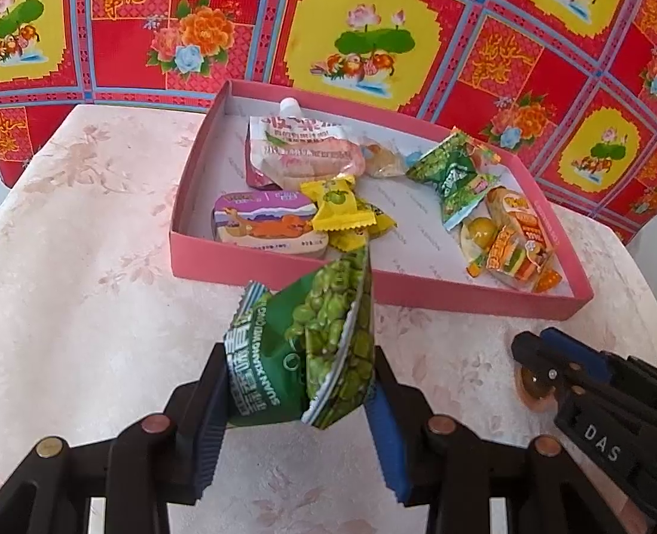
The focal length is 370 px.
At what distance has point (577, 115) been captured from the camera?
27.8 centimetres

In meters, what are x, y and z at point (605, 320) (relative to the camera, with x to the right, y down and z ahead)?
(0.251, 0.049, 0.257)

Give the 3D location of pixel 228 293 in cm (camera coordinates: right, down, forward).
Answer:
(-4.9, 1.3, 17.3)

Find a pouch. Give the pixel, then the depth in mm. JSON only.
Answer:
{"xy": [298, 145], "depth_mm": 211}

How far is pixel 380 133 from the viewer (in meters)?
0.295

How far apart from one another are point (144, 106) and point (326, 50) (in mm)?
156

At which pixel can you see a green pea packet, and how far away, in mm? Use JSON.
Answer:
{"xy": [304, 348], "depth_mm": 98}

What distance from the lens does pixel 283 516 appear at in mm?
118

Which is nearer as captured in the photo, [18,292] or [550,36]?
[18,292]

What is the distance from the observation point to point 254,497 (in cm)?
12.0

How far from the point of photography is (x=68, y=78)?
217 millimetres

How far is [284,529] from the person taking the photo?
0.115 m

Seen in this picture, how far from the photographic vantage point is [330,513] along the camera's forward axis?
0.124 metres

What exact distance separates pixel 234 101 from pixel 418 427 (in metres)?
0.263

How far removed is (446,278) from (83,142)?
26.6cm

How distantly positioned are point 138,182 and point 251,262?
0.104m

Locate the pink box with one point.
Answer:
(250,273)

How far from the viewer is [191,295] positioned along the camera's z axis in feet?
0.547

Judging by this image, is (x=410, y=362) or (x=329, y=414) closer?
(x=329, y=414)

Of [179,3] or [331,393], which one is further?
[179,3]
